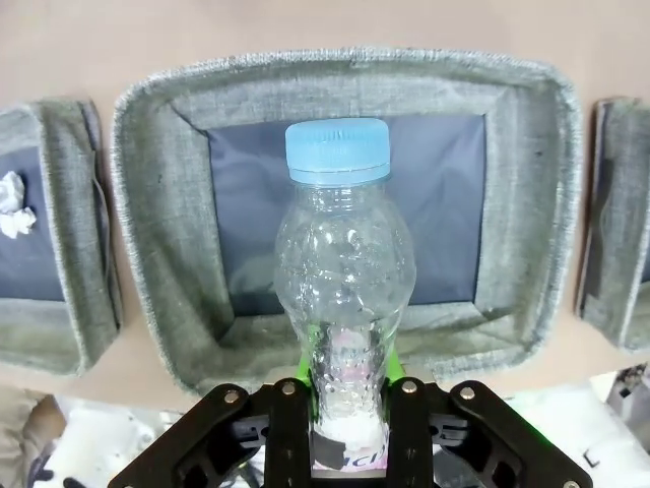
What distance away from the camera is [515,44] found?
0.792 feet

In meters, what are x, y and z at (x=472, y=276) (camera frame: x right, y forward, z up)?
(0.122, 0.298, -0.022)

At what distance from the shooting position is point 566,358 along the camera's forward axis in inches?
13.38

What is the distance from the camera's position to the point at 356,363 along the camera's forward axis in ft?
0.34

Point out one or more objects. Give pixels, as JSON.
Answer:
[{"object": "clear plastic bottle", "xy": [343, 273]}]

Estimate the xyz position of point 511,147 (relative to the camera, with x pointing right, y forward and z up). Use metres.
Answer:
(0.143, 0.258, 0.080)

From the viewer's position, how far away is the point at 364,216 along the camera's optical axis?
0.319 ft

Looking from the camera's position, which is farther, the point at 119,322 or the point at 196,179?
the point at 119,322

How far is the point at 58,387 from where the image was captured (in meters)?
0.34

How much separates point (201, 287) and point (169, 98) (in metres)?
0.14

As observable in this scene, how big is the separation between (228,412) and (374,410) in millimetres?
48

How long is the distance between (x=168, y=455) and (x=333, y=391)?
5.3 centimetres

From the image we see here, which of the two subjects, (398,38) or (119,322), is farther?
(119,322)

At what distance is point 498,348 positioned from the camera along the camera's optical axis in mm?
262

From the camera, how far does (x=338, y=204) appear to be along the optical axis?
0.316 feet

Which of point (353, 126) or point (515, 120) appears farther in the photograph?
point (515, 120)

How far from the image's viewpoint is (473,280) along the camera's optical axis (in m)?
0.30

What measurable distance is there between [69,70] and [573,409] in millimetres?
791
